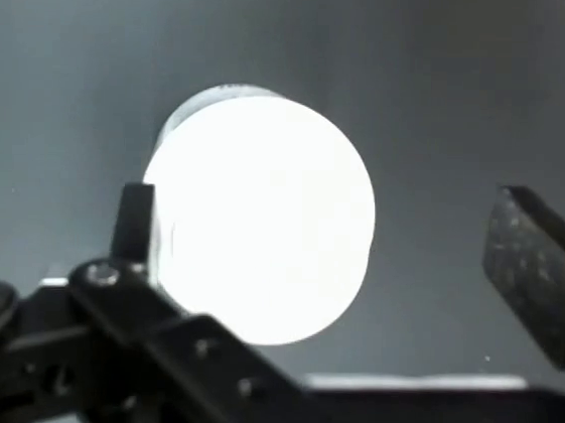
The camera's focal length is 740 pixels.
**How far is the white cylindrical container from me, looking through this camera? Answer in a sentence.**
The distance from the camera to the white cylindrical container comes out to 0.161 m.

